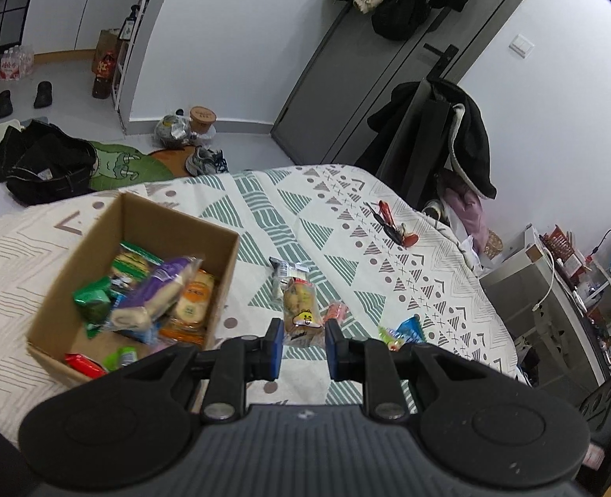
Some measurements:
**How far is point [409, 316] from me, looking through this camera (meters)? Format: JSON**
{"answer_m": 0.503}

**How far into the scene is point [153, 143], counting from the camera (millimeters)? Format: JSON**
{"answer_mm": 1162}

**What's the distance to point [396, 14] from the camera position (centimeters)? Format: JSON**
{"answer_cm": 92.5}

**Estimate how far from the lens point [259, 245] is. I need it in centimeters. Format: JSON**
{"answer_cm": 45.0}

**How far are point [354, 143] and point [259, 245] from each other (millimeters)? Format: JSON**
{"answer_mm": 1115}

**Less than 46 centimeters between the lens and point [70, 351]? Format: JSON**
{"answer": true}

